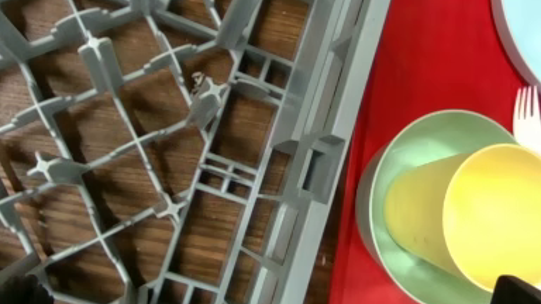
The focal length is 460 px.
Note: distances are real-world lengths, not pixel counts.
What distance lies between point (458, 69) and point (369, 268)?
157mm

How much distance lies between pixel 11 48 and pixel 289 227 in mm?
164

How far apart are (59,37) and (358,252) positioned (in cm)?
22.0

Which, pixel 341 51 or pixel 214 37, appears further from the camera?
pixel 214 37

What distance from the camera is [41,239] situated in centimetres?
25.2

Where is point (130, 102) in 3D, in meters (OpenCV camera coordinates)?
(-0.084, -0.030, 0.273)

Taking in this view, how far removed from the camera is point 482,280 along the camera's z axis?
0.777 ft

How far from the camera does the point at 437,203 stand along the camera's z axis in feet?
0.747

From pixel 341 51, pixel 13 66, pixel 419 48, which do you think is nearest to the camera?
pixel 341 51

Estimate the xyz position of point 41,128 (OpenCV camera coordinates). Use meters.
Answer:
(-0.129, -0.013, 0.257)

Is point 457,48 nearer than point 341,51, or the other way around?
point 341,51

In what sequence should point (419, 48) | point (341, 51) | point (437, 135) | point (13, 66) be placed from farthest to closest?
1. point (419, 48)
2. point (437, 135)
3. point (13, 66)
4. point (341, 51)

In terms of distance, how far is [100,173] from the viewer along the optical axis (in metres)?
0.264

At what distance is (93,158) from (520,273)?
24.3cm

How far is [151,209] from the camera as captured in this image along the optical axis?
10.43 inches

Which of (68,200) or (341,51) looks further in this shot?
(68,200)

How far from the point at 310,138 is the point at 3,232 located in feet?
0.571

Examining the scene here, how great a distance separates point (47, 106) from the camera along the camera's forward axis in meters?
0.240

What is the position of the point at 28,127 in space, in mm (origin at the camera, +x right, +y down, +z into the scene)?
(-136, -14, 255)

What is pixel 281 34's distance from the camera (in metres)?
0.299

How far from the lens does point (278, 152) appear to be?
283 mm

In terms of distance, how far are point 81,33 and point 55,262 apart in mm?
126

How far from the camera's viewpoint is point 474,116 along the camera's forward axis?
276mm
